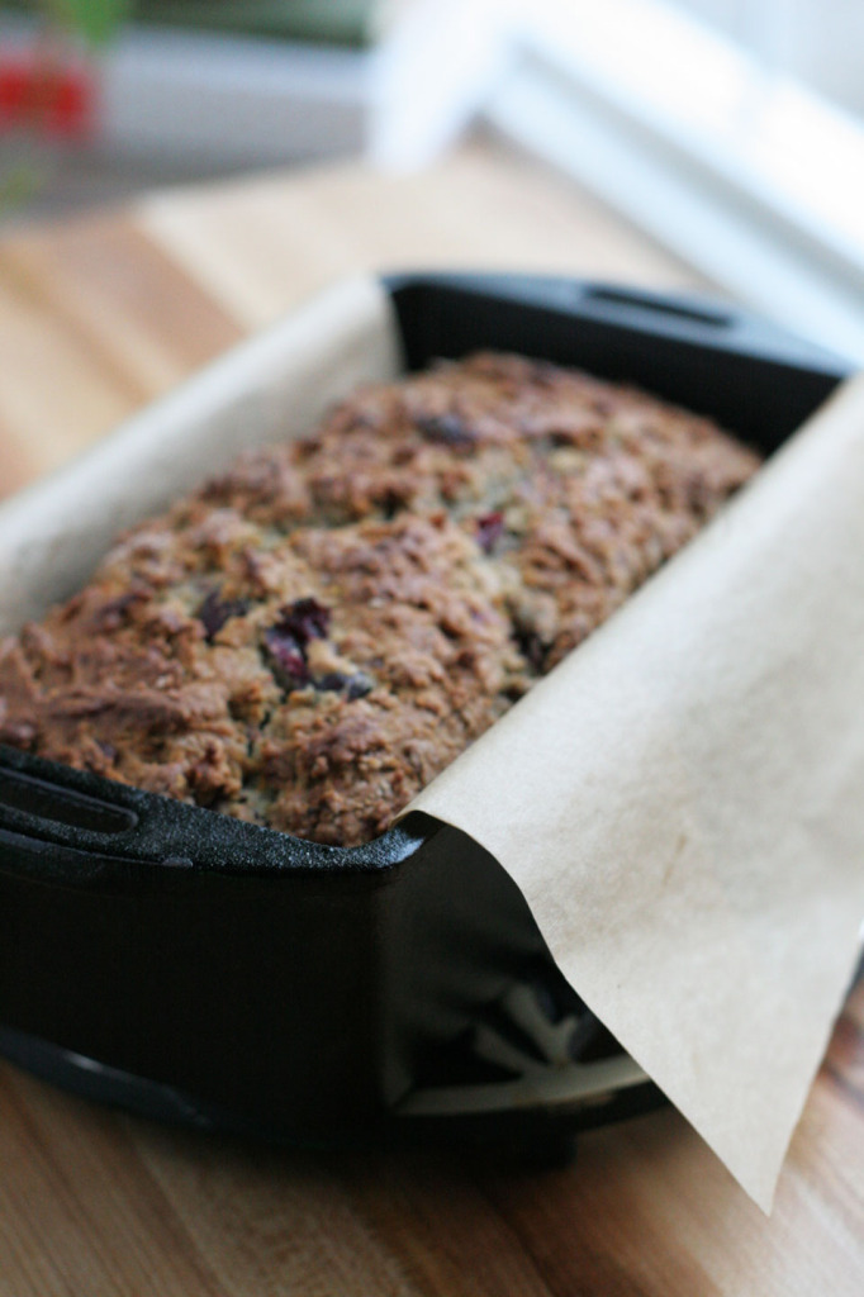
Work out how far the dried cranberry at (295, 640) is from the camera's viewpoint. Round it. 41 centimeters
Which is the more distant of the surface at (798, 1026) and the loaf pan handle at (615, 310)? the loaf pan handle at (615, 310)
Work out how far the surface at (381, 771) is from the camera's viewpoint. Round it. 38 centimeters
